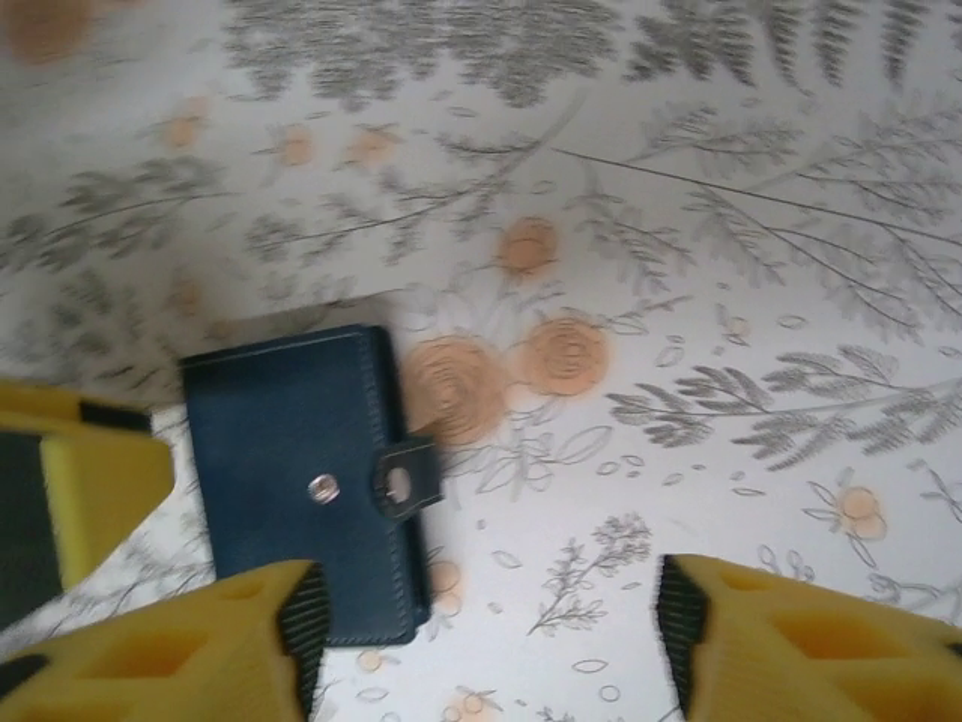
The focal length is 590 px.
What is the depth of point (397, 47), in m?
0.206
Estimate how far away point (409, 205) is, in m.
0.207
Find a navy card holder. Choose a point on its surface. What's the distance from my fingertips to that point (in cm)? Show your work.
Where the fingertips would meet: at (492, 584), depth ≈ 9.3 cm
Navy card holder: at (301, 467), depth ≈ 19.7 cm
Forward = object depth - fingertip depth = 19.7 - 9.3 = 10.4 cm
Right of the fingertips ≈ -6.3 cm
Down from the fingertips ≈ 0.0 cm
Straight-line distance = √(forward² + right² + down²) = √(10.4² + (-6.3)² + 0.0²) = 12.2 cm
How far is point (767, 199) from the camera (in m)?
0.188
